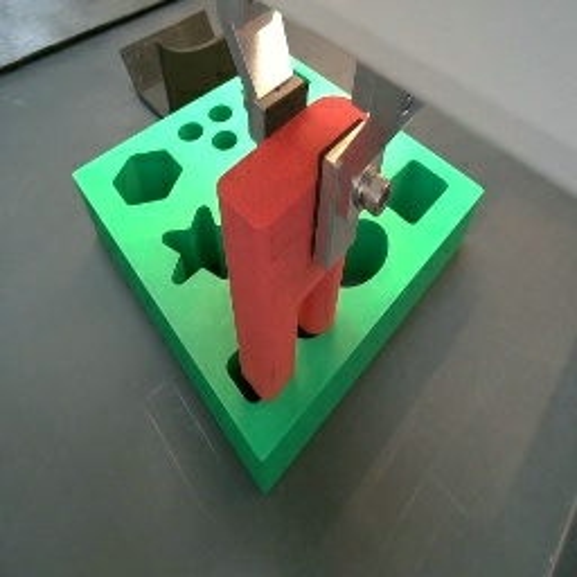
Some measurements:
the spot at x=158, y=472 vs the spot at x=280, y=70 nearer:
spot at x=280, y=70
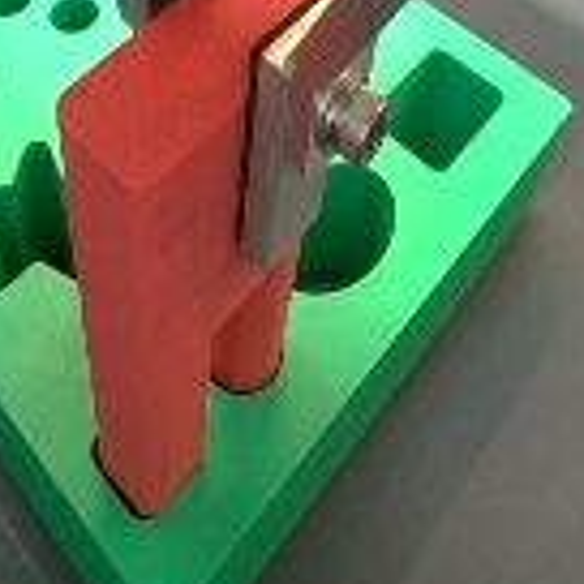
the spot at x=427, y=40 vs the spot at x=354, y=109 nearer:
spot at x=354, y=109
